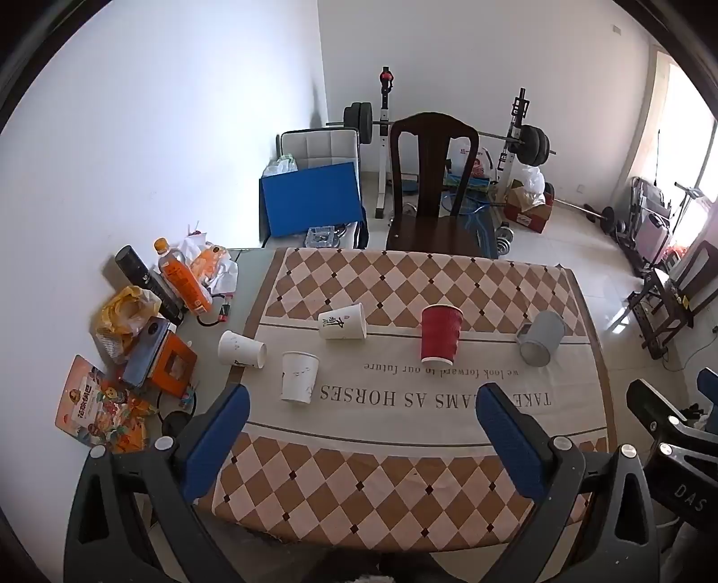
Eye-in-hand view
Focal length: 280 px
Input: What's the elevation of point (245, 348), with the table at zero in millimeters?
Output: 56 mm
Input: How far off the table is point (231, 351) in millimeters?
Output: 59 mm
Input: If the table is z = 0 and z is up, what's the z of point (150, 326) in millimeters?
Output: 130 mm
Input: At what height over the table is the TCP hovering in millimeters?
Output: 386 mm
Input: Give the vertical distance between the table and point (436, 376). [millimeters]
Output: 0 mm
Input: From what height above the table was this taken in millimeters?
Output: 512 mm
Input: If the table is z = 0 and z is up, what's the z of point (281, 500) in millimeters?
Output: 0 mm
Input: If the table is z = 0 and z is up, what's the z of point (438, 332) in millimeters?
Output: 69 mm
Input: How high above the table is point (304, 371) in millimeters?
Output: 58 mm
